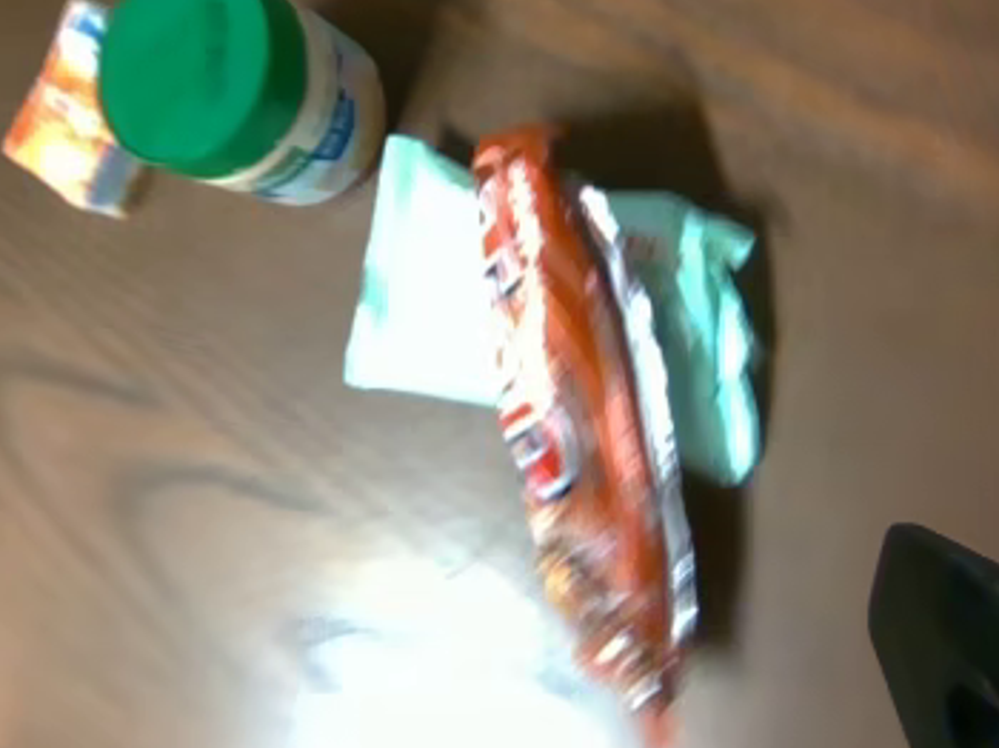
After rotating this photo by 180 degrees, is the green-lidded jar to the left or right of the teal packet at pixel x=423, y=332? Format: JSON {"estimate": "right"}
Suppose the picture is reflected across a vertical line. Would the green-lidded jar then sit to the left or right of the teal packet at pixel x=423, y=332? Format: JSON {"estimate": "right"}
